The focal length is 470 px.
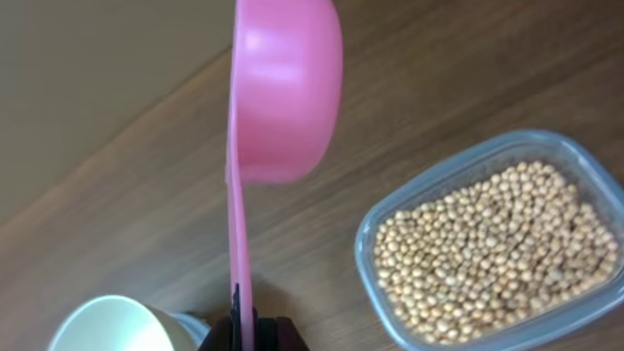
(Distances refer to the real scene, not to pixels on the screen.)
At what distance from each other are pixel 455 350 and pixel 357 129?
8.63 inches

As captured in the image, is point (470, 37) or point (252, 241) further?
point (252, 241)

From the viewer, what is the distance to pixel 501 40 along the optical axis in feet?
1.365

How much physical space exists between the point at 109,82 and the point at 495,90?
1.353ft

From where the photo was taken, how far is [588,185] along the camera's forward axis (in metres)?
0.305

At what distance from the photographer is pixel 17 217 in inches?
25.54

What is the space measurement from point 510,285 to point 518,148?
9.0cm

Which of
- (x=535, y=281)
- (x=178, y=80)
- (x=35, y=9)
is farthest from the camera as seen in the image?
(x=178, y=80)

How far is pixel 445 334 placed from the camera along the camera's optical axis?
30.7 cm

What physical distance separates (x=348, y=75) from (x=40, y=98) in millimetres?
351

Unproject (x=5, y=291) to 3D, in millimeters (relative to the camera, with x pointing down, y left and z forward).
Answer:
(166, 438, 613)

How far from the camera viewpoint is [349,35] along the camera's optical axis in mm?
485

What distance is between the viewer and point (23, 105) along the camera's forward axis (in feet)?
1.638

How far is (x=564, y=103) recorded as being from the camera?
0.381 meters

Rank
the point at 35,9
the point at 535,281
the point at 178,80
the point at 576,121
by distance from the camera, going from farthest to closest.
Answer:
the point at 178,80, the point at 35,9, the point at 576,121, the point at 535,281

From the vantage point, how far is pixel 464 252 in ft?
1.085

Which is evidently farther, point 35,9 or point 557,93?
point 35,9

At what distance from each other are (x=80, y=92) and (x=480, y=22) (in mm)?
433

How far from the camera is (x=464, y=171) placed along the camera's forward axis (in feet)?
1.089

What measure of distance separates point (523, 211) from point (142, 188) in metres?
0.412

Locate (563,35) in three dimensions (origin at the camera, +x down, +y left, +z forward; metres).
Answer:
(-0.113, -0.200, 0.396)

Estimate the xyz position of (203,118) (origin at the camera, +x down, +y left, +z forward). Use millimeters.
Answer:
(-68, 129, 541)

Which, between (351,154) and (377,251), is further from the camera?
(351,154)
